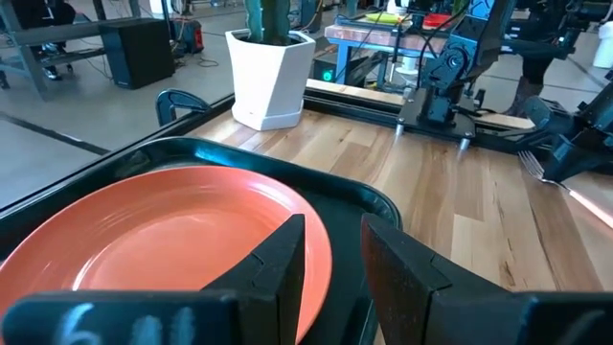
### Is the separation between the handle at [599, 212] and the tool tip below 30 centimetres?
No

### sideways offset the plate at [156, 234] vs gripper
Left by 16.0 centimetres

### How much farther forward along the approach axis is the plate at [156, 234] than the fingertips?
16.8 centimetres

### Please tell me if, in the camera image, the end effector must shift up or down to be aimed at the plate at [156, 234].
Down

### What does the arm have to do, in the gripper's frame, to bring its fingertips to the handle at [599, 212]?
Right by 34.7 centimetres, down by 11.6 centimetres, forward by 24.5 centimetres

